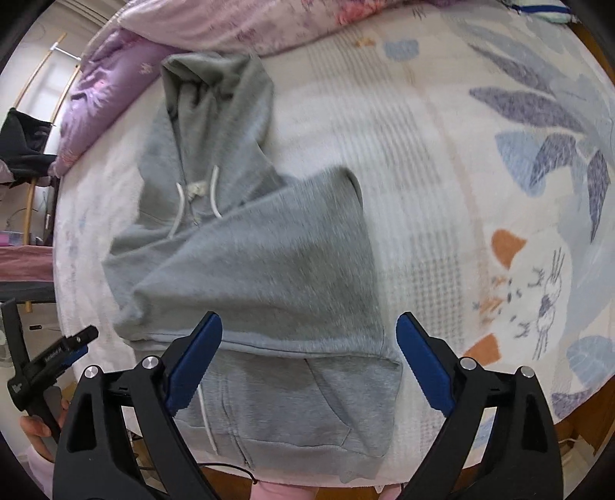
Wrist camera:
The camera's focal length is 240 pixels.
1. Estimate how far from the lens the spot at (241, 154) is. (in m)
0.270 m
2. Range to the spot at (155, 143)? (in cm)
30.8 cm
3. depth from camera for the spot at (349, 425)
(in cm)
21.3 cm
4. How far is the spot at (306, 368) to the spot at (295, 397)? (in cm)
4.3 cm
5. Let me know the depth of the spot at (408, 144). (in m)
0.228 m
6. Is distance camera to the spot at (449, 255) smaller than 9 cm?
no
